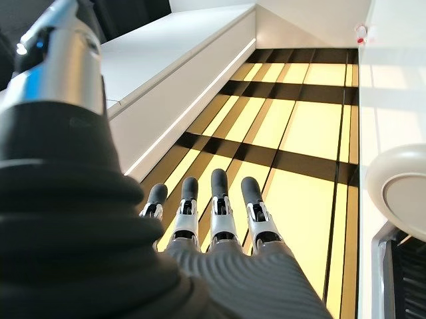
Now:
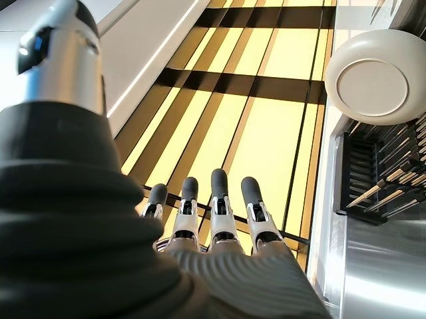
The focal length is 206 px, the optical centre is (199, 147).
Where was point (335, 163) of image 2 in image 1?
[383, 279]
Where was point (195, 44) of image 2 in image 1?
[216, 110]
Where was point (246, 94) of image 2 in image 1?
[267, 165]
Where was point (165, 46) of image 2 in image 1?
[188, 112]
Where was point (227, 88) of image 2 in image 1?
[245, 156]
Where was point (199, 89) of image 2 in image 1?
[217, 153]
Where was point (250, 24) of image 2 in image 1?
[271, 96]
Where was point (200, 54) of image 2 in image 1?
[221, 120]
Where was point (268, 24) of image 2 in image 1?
[289, 96]
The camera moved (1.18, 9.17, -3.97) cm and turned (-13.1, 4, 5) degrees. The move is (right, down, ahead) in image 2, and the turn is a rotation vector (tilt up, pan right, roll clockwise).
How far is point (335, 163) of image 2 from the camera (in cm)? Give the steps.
Match in image 1: (383, 279)
Lens distortion: too large to triangulate
Depth by eye ≈ 55.1 cm
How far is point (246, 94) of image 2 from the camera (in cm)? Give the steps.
Match in image 1: (267, 165)
Lens distortion: small
Corrected for the turn = (267, 165) rotated by (13.1, -4, -5) degrees = (251, 112)
Shift in y = 112 - 94 = 18 px
Pixels from centre = 112 - 147 = -35 px
Depth = (focal length · move down - pixels from centre · move ahead) / shift = (206 · 9.17 - (-35) · (-3.97)) / 18 = (1889.02 - 138.95) / 18 = 1750.07 / 18 = 97.2 cm
